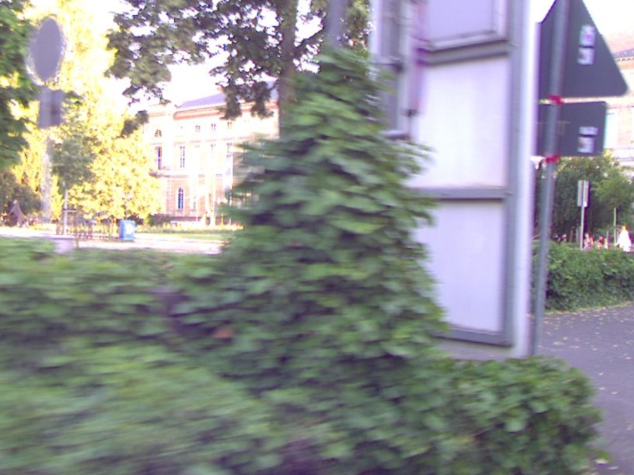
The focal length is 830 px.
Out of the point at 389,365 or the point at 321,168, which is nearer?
the point at 321,168

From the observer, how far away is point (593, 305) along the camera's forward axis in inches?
617

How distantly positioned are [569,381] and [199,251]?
5501mm

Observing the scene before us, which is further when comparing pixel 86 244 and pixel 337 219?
pixel 86 244

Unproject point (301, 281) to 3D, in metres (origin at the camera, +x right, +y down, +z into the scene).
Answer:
(-0.08, 0.18, 3.56)

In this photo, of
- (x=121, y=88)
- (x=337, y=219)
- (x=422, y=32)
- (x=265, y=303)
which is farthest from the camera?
(x=121, y=88)

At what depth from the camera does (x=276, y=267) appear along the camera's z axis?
3.60 metres

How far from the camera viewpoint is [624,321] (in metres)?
13.5

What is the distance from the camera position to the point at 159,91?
16.8 m

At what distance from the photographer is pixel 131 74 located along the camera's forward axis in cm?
1447

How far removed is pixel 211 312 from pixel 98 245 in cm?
490

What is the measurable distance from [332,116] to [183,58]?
488 inches

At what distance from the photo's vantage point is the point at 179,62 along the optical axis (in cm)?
1518

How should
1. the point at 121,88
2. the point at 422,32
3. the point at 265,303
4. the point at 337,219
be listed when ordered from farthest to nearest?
the point at 121,88 > the point at 422,32 > the point at 265,303 > the point at 337,219

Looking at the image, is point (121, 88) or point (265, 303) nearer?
point (265, 303)

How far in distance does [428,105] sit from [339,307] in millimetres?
1420

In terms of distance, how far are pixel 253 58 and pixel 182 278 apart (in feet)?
46.0

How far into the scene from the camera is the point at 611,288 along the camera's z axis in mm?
17092

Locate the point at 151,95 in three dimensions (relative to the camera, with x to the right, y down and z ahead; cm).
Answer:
(-331, -274, 1636)

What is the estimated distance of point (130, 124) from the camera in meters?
16.6

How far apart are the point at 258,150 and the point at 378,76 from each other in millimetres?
615

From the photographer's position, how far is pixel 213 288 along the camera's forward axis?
12.5ft

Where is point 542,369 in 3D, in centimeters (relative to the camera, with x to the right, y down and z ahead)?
(218, 127, 899)
